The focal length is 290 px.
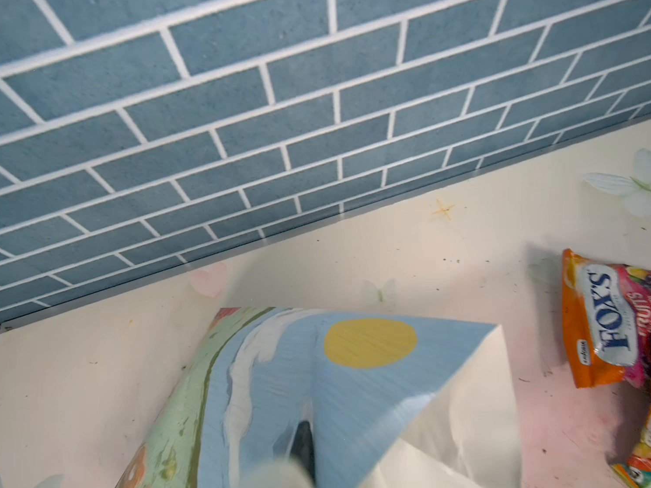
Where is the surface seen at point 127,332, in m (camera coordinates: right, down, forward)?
(-0.265, 0.111, 0.375)

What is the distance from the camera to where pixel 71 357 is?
1.202 feet

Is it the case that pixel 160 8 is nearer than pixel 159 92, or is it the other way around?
pixel 160 8

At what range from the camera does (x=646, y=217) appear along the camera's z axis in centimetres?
39.0

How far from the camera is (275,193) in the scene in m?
0.383

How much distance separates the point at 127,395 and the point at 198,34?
0.366 meters

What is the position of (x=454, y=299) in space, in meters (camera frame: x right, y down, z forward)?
(0.154, 0.064, 0.359)

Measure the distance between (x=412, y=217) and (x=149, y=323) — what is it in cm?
38.2

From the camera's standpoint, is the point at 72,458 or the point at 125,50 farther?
the point at 72,458

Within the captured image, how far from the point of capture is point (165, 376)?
34.3 centimetres

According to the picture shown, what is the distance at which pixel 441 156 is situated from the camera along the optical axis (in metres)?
0.424

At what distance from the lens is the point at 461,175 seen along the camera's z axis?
18.46 inches

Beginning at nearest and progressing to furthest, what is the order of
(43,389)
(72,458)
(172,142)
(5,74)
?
(5,74) → (172,142) → (72,458) → (43,389)

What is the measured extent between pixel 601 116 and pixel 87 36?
625mm

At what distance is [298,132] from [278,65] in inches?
2.68

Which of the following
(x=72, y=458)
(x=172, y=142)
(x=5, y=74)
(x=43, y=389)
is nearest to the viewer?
(x=5, y=74)

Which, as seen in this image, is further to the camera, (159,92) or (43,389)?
(43,389)

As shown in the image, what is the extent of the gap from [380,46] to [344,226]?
206 mm

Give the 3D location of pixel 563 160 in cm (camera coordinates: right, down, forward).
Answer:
(33.8, -10.9, 44.4)

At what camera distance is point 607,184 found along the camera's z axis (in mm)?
419

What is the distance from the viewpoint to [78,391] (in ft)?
1.128

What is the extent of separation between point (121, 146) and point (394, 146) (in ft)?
0.979

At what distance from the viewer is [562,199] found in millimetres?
413
